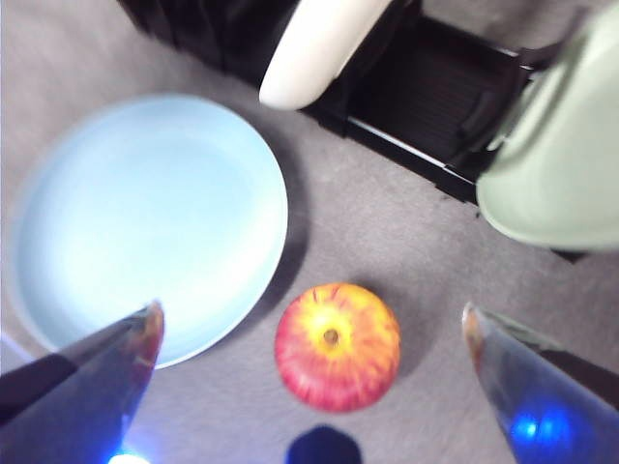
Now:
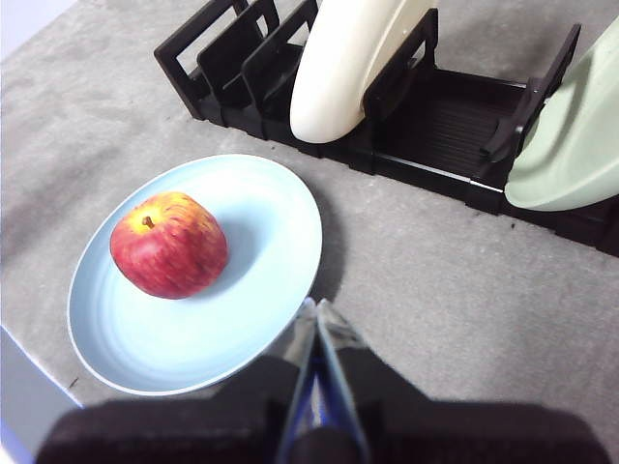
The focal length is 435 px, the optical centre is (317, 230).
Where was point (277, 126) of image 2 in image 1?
[239, 63]
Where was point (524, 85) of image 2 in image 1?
[514, 53]
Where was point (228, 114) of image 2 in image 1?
[182, 38]
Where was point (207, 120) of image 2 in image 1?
[155, 38]
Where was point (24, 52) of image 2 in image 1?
out of view
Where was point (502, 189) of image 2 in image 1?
[474, 182]
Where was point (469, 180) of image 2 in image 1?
[442, 166]
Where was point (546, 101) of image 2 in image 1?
[535, 77]
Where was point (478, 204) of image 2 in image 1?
[447, 189]
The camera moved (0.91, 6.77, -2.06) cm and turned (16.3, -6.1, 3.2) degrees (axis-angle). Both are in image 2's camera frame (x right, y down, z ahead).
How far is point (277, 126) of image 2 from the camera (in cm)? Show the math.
In image 1: (239, 63)
Lens distortion: small
With the camera's turn undone = (239, 63) rotated by (-16.3, 6.1, -3.2) degrees = (285, 198)
Shift in y = 198 - 126 = 72 px
Pixels from centre = 198 - 230 = -32 px
Depth = (focal length * move down - pixels from centre * move ahead) / shift = (435 * 6.77 - (-32) * (-2.06)) / 72 = (2944.95 - 65.92) / 72 = 2879.03 / 72 = 40.0 cm
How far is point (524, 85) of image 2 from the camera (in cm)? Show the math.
In image 1: (514, 53)
Lens distortion: small
With the camera's turn undone = (514, 53) rotated by (-16.3, 6.1, -3.2) degrees = (549, 169)
Shift in y = 169 - 85 = 84 px
Pixels from centre = 169 - 230 = -61 px
Depth = (focal length * move down - pixels from centre * move ahead) / shift = (435 * 6.77 - (-61) * (-2.06)) / 84 = (2944.95 - 125.66) / 84 = 2819.29 / 84 = 33.6 cm
